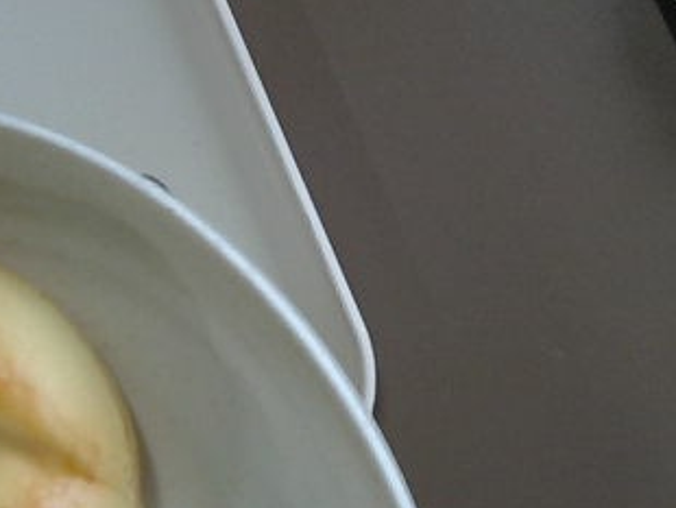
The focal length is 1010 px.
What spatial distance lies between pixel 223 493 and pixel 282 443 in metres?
0.019

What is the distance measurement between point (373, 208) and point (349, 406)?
107 mm

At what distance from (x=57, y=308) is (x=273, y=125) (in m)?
0.092

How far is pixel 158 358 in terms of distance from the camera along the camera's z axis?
19.4 cm

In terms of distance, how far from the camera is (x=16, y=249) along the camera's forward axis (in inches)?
7.83

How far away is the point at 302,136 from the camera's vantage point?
0.275m

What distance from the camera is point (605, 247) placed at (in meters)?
0.254

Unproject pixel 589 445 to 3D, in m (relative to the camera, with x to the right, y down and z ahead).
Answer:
(0.064, 0.048, 0.255)

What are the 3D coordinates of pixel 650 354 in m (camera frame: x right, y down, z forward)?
(0.078, 0.025, 0.251)

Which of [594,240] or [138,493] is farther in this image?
[594,240]

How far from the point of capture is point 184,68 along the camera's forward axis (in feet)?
0.926

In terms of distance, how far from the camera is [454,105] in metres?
0.264

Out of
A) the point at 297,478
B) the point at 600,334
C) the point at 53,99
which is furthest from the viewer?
the point at 53,99

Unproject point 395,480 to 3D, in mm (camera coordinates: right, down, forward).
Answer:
(10, 37, 167)

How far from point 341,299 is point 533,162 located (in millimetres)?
61

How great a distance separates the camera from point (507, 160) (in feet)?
0.855

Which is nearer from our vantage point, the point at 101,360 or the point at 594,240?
the point at 101,360

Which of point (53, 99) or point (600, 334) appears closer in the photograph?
point (600, 334)

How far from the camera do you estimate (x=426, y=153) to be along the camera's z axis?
26.6 cm

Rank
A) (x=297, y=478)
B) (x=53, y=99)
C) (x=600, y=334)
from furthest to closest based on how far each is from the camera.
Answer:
(x=53, y=99), (x=600, y=334), (x=297, y=478)

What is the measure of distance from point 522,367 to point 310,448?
9.6 cm

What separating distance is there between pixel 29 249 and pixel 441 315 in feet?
0.365

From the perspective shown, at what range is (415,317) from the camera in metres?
0.267
